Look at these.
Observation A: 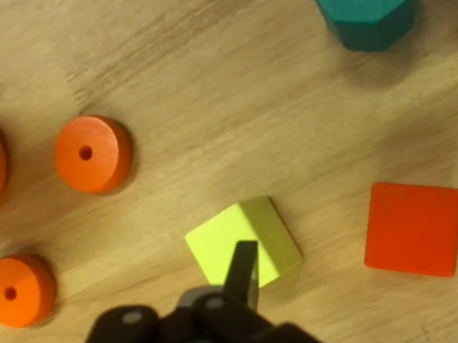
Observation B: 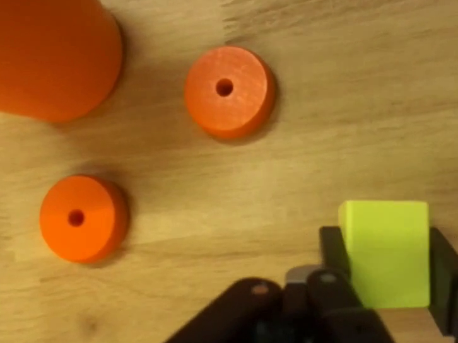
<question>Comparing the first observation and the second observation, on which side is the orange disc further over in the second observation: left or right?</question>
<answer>Right</answer>
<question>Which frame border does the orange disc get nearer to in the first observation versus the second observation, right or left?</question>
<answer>Left</answer>
